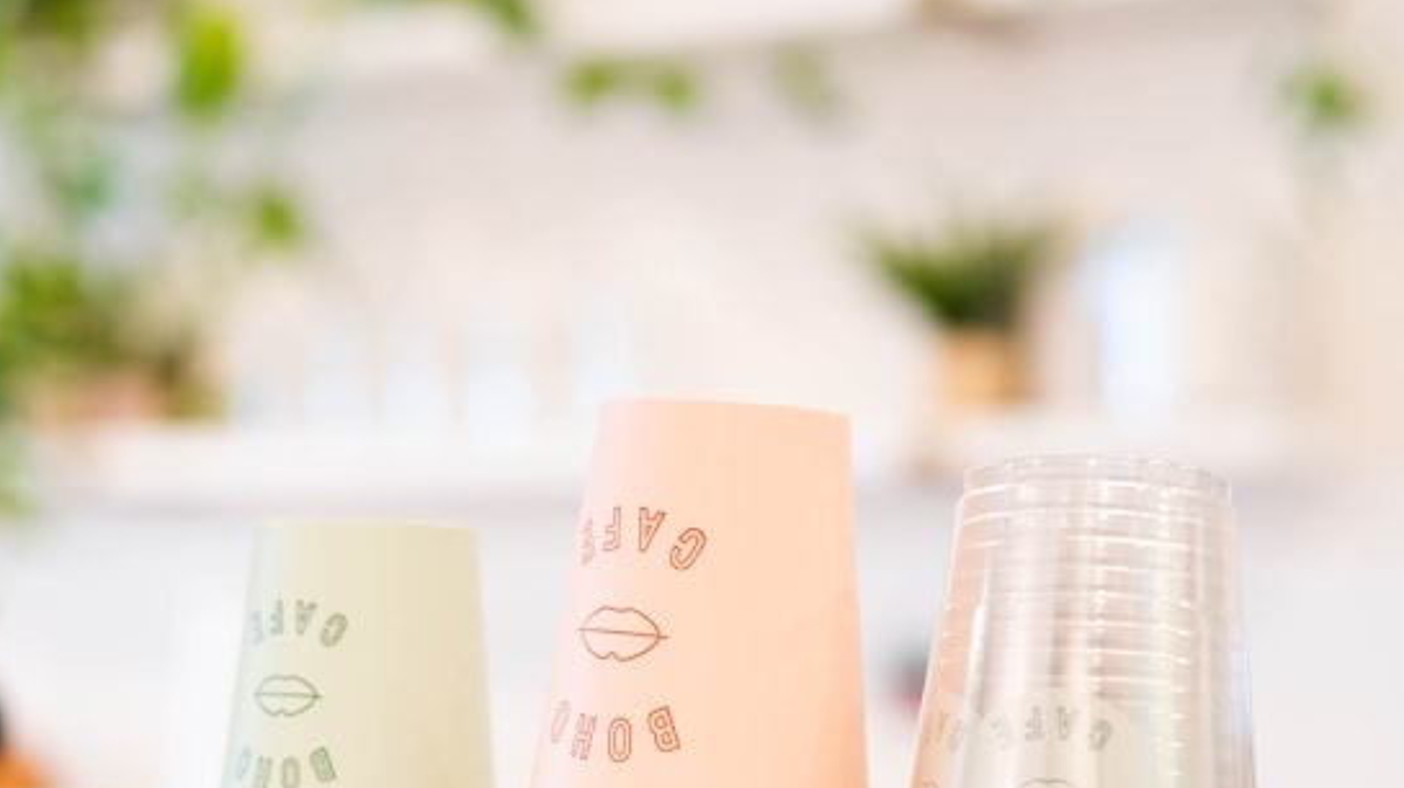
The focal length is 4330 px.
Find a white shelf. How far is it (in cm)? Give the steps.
Location: (560, 464)
Edges: (45, 475), (1302, 444)
Span in the image = √((1302 - 45)² + (475 - 444)²) = 1257 px
Real span ≈ 98.3 cm
Depth = focal length · real span / span in the image = 4330 · 98.3 / 1257 = 338.6 cm
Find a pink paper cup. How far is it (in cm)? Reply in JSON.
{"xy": [709, 642], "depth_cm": 105.9}
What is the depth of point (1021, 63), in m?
3.177
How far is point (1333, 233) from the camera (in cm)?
301.6
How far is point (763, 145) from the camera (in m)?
3.318
